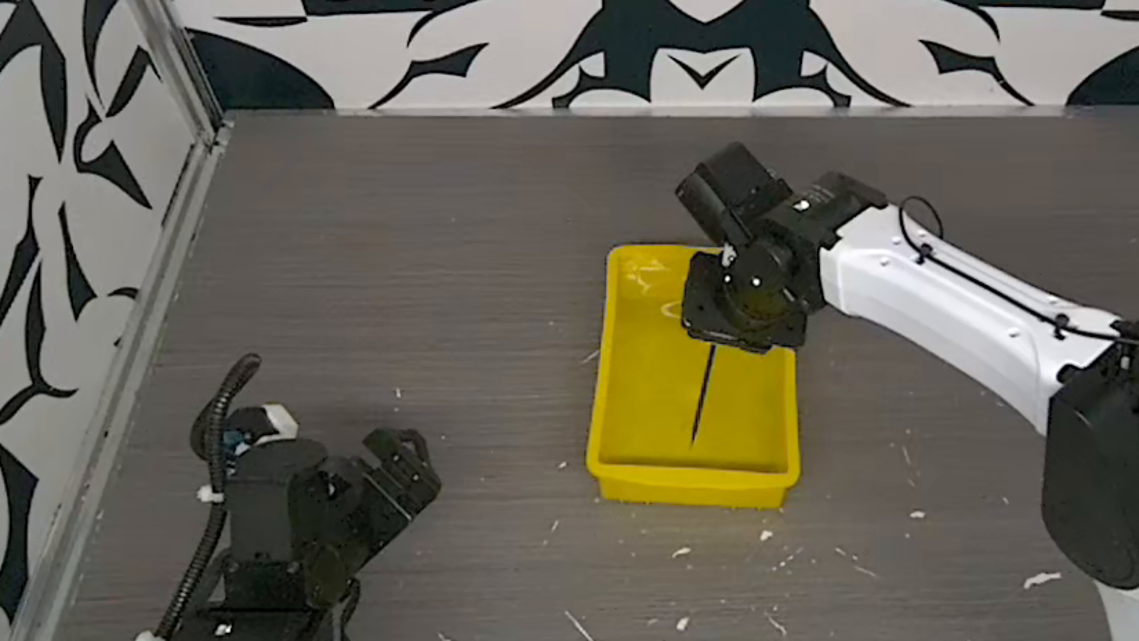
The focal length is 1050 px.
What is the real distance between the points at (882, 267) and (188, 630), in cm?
46.0
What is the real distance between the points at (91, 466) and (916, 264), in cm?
82.3
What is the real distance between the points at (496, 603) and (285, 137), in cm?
63.0
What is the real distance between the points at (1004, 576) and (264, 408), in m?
0.620
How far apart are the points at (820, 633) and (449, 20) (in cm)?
75.2
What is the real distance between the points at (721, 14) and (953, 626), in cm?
67.4
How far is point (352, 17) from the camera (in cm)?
117.0
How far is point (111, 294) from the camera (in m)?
1.081
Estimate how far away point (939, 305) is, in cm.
60.5
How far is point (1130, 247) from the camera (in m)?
1.122
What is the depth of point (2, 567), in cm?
89.9
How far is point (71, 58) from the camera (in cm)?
101.3
